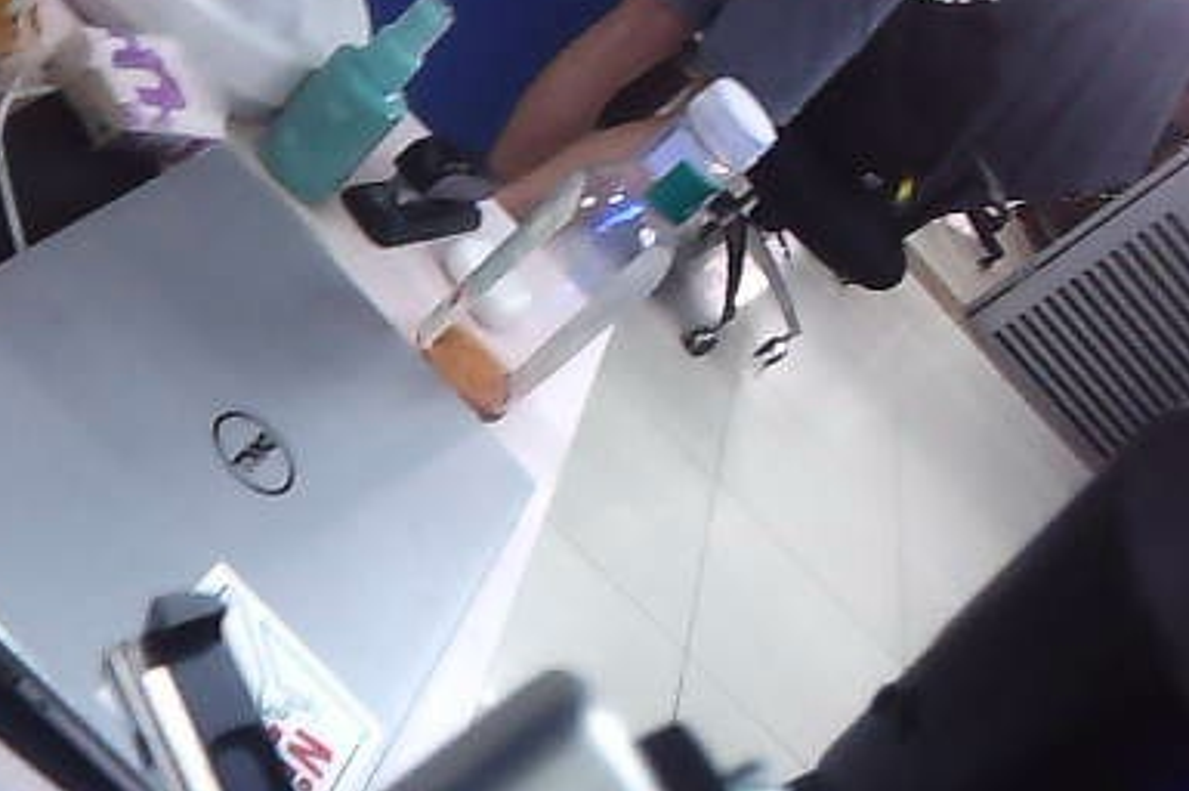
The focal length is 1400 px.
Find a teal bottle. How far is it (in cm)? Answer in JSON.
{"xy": [350, 103], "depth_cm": 70.4}
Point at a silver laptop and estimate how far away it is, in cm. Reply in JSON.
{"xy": [165, 397], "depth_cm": 54.1}
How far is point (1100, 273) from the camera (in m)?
4.173
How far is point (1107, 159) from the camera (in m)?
2.394
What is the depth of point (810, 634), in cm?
273.3
